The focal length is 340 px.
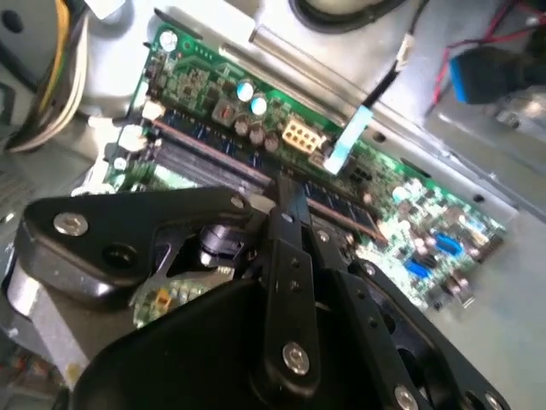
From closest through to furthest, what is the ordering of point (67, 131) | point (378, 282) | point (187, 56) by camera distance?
point (378, 282) → point (187, 56) → point (67, 131)

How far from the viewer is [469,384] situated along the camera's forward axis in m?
0.081

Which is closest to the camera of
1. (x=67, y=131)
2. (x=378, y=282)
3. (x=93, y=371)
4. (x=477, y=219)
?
(x=93, y=371)

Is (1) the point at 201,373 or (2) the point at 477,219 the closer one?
(1) the point at 201,373

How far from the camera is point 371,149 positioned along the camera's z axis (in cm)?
19.3

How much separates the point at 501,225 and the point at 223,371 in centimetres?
22.9

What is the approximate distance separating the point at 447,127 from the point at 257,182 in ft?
0.344

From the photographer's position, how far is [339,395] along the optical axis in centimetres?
6.6

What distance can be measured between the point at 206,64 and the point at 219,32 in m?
0.017

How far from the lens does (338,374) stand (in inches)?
2.80

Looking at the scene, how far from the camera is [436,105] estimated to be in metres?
0.194

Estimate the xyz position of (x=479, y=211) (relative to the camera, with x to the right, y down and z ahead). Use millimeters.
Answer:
(135, 4, 217)

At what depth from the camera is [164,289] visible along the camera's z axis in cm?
23.5

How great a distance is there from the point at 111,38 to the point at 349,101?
5.14 inches

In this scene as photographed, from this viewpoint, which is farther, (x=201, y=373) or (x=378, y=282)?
(x=378, y=282)

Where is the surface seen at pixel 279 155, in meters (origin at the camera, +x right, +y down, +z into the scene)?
(0.004, -0.028, 0.192)

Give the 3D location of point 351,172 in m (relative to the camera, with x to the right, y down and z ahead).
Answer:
(0.044, -0.018, 0.188)

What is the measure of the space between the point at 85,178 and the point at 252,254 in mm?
130

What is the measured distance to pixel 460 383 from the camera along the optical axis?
80mm

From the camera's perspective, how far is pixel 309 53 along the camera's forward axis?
0.181 metres

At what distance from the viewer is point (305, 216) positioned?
134 mm

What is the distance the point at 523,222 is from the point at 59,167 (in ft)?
0.940
